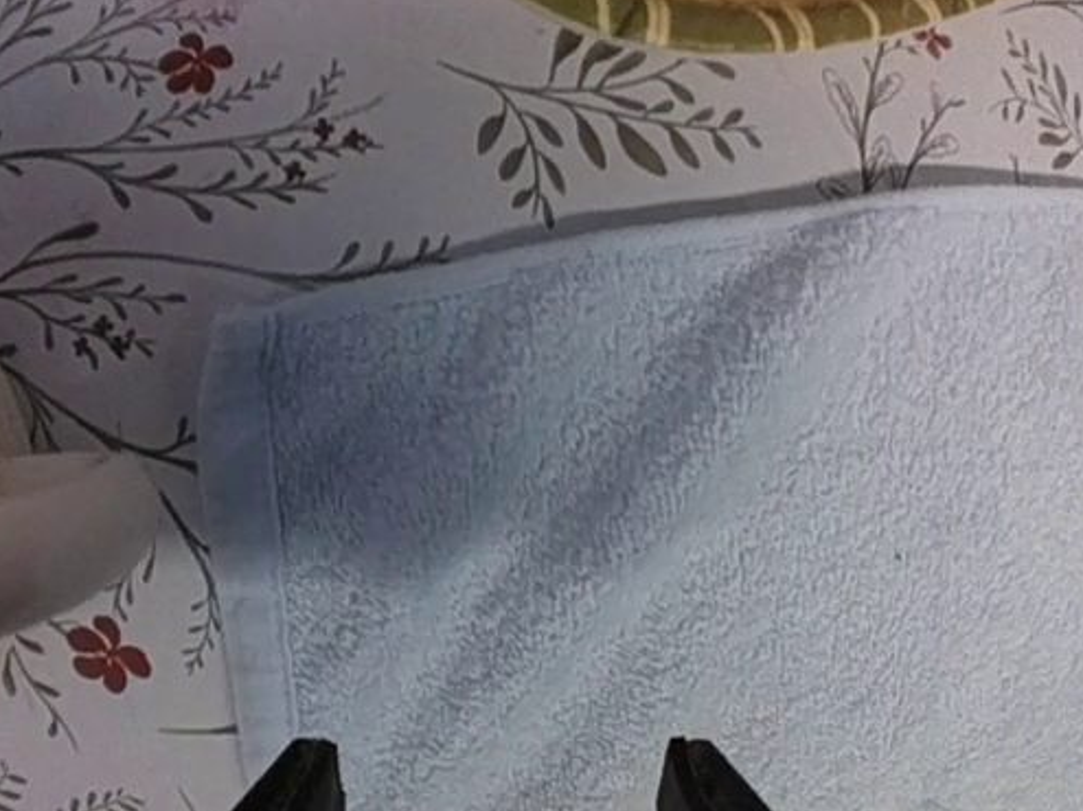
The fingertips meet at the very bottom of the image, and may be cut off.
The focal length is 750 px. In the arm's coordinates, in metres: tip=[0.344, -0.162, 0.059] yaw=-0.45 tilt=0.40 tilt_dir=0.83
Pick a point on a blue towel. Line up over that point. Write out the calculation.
Blue towel: pixel (829, 489)
Where the gripper would land: (470, 631)
Offset right in the image ≈ 0.081 m
Offset up in the image ≈ 0.026 m
Image right, in the arm's axes = (cos(yaw), sin(yaw)) = (cos(-0.45), sin(-0.45)) = (0.900, -0.435)
Image up, in the arm's axes = (-sin(yaw), cos(yaw)) = (0.435, 0.900)
Move = offset right * image right + offset up * image up = 0.081 * (0.900, -0.435) + 0.026 * (0.435, 0.900) = (0.084, -0.012) m
Target = tip + move = (0.344, -0.162) + (0.084, -0.012) = (0.428, -0.174) m
Length of the move = sqrt(0.084^2 + (-0.012)^2) = 0.085 m
Lined up to begin with (within 0.02 m)? 0.085 >= 0.02, so no
